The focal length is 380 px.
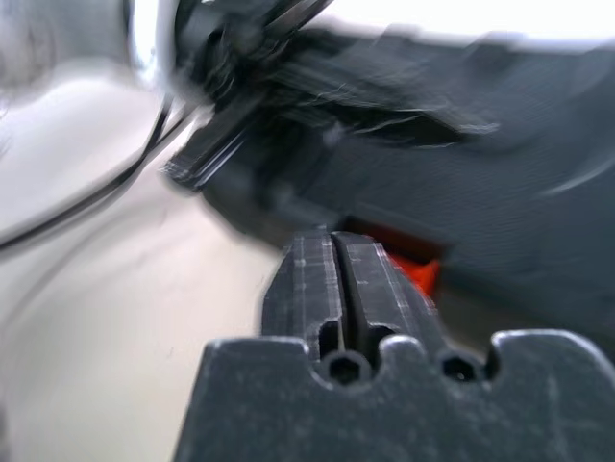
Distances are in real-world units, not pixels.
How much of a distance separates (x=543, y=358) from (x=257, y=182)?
0.115 metres

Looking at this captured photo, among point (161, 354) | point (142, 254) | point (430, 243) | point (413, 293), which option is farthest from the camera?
point (142, 254)

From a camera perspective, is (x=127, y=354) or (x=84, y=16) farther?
(x=127, y=354)

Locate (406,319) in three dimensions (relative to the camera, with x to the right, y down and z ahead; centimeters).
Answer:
(1.8, 1.6, 6.7)

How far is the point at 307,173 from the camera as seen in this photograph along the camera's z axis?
151 mm

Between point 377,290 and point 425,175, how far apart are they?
80mm

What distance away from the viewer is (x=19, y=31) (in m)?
0.148

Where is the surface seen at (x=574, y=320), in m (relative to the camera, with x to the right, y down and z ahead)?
(0.086, 0.029, 0.119)

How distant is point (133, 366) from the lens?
0.185 meters

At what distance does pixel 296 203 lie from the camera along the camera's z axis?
14.6 cm

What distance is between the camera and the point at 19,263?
245 mm

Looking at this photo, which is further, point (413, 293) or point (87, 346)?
point (87, 346)

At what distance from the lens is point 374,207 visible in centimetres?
13.6

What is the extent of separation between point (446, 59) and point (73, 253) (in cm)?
24.5

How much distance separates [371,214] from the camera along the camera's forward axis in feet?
0.443

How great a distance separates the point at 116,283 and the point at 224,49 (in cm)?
14.9

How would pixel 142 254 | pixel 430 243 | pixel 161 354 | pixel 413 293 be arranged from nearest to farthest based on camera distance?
pixel 413 293, pixel 430 243, pixel 161 354, pixel 142 254

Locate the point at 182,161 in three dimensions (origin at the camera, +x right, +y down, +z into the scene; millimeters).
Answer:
(-45, -26, 140)

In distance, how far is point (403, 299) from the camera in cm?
7.0

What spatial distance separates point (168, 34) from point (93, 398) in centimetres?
16.6

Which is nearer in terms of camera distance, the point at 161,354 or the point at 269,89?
the point at 269,89

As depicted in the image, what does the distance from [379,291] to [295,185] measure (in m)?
0.085

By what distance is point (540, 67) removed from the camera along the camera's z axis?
0.583 ft
